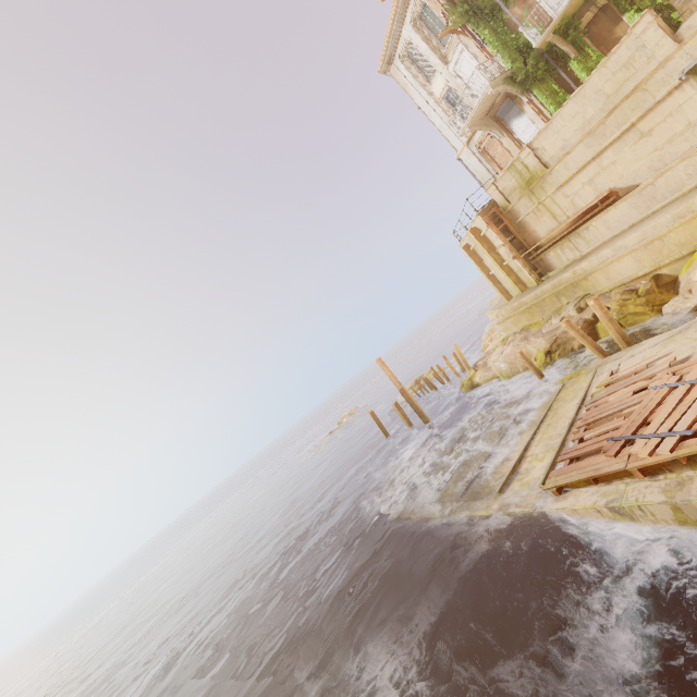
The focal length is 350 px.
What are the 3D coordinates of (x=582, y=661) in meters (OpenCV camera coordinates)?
(3.83, 5.13, 5.71)

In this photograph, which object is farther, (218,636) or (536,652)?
(218,636)

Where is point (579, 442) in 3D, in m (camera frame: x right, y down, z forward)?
(5.96, 2.43, 8.98)

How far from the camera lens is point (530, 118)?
19422 millimetres

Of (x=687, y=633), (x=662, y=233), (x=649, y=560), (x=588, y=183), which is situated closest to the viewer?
(x=687, y=633)

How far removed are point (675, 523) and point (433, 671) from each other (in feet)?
19.0

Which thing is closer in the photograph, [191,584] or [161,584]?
[191,584]

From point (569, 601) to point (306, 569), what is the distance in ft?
46.9

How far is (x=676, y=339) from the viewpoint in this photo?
31.4ft

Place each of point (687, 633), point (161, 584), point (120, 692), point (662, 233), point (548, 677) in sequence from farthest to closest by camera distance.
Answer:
point (161, 584)
point (120, 692)
point (662, 233)
point (548, 677)
point (687, 633)

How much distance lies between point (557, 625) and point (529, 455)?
4798 mm

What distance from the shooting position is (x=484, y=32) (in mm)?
18500

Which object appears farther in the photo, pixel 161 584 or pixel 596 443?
pixel 161 584

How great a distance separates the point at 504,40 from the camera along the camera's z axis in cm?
1814

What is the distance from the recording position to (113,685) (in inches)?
923

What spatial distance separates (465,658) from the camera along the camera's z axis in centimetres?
740

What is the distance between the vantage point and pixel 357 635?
418 inches

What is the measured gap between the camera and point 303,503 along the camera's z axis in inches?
1232

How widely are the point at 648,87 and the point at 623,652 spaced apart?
54.3 ft

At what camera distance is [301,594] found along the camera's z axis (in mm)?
15773

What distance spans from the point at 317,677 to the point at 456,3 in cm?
3017

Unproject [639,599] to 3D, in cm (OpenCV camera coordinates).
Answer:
(499, 430, 597)

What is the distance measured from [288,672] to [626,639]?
10556 mm
